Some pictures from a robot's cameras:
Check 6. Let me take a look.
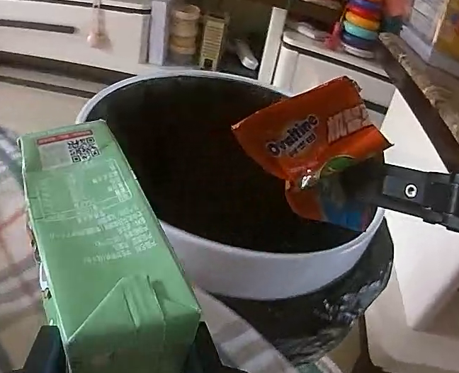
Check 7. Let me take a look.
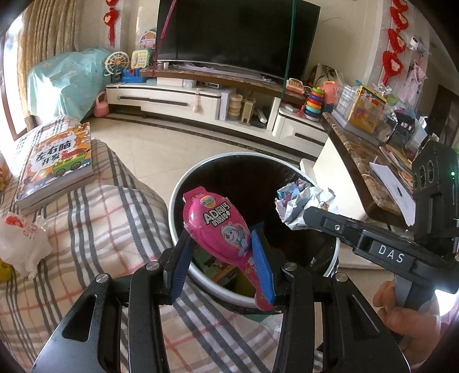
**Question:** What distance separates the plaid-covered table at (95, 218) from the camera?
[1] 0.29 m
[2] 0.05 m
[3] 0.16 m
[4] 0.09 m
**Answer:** 3

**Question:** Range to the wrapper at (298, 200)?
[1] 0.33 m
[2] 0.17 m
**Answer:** 2

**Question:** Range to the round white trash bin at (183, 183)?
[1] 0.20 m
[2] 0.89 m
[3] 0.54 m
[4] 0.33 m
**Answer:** 1

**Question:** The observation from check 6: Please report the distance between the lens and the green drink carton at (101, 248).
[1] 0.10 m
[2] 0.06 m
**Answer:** 1

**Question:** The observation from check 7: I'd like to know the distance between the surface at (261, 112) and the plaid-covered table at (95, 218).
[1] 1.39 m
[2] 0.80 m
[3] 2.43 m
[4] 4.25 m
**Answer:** 1

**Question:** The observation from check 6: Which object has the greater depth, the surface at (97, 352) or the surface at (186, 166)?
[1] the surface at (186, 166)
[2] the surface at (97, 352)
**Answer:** 1

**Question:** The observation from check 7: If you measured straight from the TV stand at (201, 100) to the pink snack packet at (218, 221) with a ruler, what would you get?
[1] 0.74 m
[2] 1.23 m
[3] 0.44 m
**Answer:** 2

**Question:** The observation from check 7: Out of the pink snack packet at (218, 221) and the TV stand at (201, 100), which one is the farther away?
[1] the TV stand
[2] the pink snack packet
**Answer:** 1

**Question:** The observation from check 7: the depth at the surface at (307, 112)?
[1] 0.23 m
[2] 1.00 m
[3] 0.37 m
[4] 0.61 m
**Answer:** 2

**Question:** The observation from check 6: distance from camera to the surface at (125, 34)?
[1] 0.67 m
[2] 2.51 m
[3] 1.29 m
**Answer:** 3

